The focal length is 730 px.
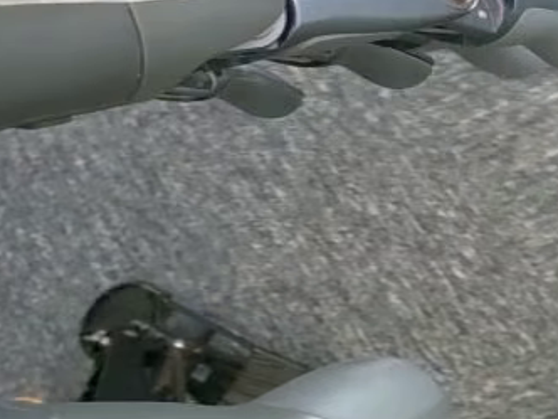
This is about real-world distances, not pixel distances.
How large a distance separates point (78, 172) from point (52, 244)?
3.28 inches

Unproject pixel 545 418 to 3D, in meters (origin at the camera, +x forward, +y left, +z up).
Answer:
(0.651, -0.253, -0.199)

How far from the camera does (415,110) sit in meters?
0.687

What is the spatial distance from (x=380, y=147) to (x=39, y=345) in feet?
1.443

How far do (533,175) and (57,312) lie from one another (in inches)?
20.75

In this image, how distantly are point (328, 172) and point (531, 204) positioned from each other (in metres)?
0.200

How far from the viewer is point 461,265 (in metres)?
0.674

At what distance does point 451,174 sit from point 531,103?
100mm

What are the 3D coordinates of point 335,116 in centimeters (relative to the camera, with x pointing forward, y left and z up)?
(71.6, -5.7, 9.0)

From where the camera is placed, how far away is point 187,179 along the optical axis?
0.774 meters

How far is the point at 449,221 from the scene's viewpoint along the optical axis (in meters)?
0.677

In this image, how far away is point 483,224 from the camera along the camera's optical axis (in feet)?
2.186

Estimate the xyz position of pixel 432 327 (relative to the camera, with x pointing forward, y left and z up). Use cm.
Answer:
(68.4, -14.9, -11.4)

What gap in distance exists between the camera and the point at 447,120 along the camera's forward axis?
0.676 meters

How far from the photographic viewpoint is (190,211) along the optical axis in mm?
775

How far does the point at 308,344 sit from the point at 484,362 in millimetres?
177

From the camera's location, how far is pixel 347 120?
0.712 metres

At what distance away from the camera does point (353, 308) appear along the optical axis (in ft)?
2.345
